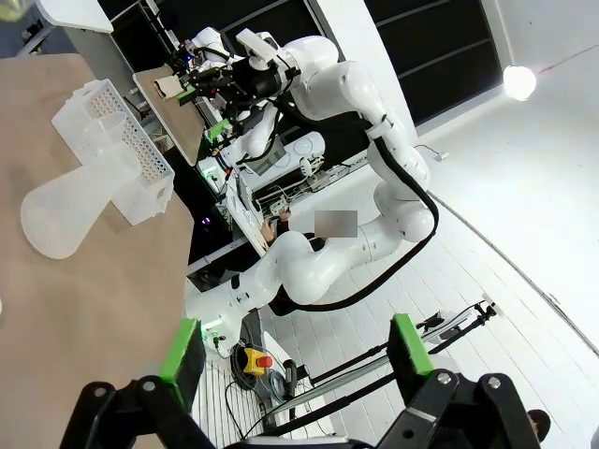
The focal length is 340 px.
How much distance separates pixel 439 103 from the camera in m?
4.394

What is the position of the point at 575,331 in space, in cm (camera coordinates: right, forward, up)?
(178.7, 159.0, -65.4)

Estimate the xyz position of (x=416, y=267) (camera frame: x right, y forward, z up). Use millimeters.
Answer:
(1054, 2898, -329)

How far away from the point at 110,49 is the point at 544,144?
522.2cm

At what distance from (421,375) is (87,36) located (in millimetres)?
4217

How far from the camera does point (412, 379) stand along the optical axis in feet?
0.348

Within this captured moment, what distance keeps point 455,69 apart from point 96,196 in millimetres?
5045

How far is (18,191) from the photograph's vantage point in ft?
1.100

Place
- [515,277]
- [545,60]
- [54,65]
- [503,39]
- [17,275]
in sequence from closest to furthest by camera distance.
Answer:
[17,275], [54,65], [515,277], [545,60], [503,39]

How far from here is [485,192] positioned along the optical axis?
3015mm

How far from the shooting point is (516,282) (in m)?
2.152

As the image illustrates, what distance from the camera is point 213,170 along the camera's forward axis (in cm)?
190.1

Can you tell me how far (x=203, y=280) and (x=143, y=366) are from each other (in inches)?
97.22

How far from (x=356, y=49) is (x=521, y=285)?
332.0 cm

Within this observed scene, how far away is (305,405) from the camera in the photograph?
120.3cm

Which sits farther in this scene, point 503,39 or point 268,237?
point 503,39

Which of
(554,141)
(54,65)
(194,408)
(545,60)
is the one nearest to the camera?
(54,65)

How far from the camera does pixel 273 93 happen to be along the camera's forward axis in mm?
579

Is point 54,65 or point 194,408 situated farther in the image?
point 194,408

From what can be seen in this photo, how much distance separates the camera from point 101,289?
1.405 feet

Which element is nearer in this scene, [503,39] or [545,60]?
[545,60]

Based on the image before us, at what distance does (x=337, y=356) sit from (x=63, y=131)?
2571 millimetres

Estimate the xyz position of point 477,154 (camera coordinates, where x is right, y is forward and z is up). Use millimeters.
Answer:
(2089, 3502, 875)
